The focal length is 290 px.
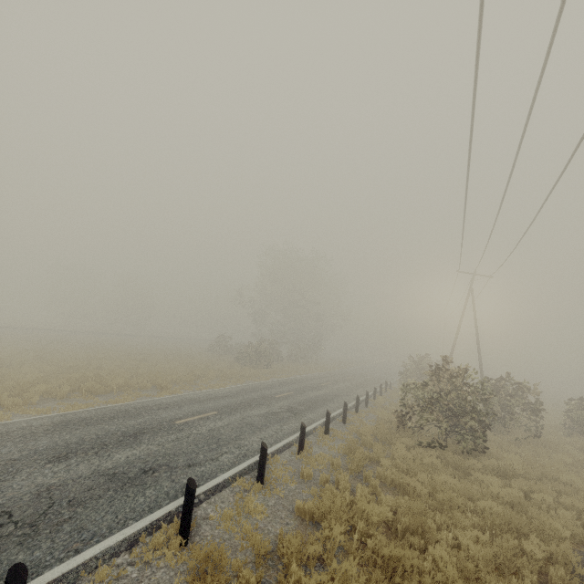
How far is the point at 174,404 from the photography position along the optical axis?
13078 mm

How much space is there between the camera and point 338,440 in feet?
38.7

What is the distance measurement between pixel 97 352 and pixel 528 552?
30539mm

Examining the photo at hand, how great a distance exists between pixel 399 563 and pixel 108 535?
5.05m

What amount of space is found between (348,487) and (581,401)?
18192mm

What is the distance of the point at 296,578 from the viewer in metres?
4.43

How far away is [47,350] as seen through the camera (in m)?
24.1

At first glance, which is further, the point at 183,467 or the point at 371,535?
the point at 183,467

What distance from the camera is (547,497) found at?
27.1ft

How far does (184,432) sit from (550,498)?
436 inches

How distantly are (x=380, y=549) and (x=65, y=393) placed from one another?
540 inches

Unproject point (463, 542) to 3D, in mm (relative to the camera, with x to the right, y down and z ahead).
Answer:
(3575, 5234, 6102)

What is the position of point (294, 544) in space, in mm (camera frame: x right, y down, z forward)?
(39, 4283, 4957)

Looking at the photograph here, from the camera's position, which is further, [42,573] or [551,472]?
[551,472]

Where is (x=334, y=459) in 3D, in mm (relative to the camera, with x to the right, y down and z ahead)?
(1335, 5268, 9188)

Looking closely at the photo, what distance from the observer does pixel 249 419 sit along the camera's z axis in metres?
12.2

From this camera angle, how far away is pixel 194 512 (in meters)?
6.12

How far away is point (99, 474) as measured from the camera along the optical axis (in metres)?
6.66

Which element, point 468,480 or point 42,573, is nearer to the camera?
point 42,573

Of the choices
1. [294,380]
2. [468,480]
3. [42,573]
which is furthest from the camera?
[294,380]

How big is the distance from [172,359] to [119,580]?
25511mm

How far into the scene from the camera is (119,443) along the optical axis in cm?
838

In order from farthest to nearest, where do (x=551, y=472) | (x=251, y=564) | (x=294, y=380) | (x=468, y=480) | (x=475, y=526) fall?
(x=294, y=380)
(x=551, y=472)
(x=468, y=480)
(x=475, y=526)
(x=251, y=564)
